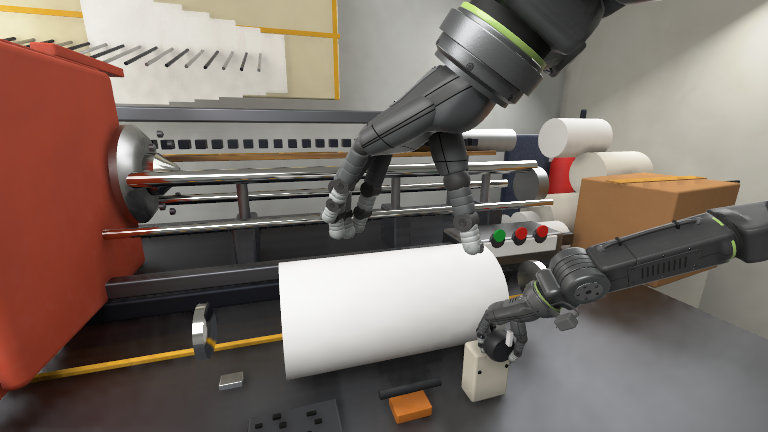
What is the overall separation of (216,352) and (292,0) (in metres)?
1.79

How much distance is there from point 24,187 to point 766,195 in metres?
2.86

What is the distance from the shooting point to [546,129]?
1592mm

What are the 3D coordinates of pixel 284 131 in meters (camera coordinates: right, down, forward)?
(-0.684, -0.581, 2.302)

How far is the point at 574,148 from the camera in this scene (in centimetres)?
151.8

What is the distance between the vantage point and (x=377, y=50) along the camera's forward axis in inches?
92.51

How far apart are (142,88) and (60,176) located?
1.22m

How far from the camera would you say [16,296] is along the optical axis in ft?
1.97

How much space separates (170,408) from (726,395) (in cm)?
109.6

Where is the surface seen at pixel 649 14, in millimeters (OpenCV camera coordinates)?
(1731, -1314, 2185)

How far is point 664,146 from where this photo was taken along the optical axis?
84.86 inches

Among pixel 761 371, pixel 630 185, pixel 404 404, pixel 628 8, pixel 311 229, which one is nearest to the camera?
pixel 404 404

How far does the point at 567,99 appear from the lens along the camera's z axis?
9.330 feet

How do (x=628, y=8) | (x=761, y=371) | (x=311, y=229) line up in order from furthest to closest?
(x=628, y=8) > (x=311, y=229) > (x=761, y=371)

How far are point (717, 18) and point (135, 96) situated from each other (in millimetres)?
3147

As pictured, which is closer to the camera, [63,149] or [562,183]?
[63,149]

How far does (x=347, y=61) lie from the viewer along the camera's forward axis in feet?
7.58

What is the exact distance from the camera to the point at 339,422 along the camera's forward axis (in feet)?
1.95

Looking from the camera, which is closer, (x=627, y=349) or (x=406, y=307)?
(x=406, y=307)

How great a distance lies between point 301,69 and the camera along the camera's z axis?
1.90 meters

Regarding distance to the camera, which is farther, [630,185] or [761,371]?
[630,185]

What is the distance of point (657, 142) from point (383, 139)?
2713mm

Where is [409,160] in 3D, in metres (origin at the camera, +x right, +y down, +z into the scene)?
(0.200, -0.435, 2.625)
